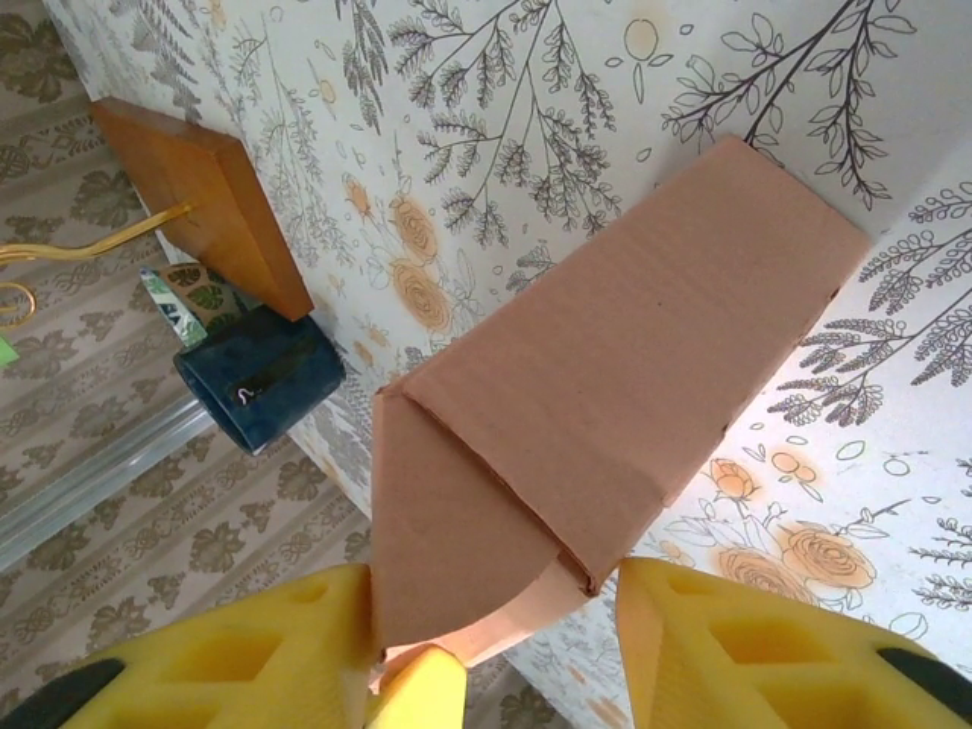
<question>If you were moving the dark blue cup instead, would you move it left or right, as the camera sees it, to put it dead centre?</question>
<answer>right</answer>
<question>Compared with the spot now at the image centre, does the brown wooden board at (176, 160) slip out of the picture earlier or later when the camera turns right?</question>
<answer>earlier</answer>
